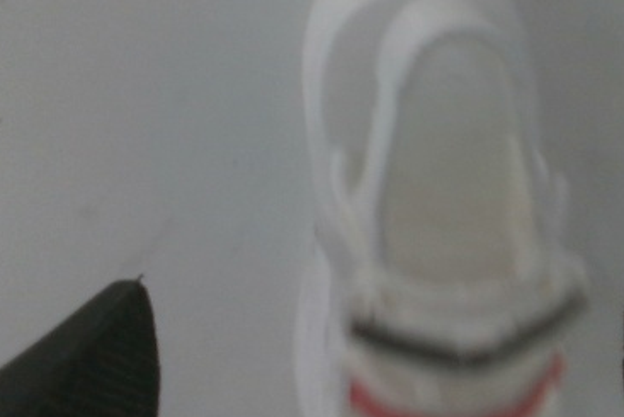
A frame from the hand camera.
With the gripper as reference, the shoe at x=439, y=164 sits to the right.
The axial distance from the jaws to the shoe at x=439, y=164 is 6 cm.
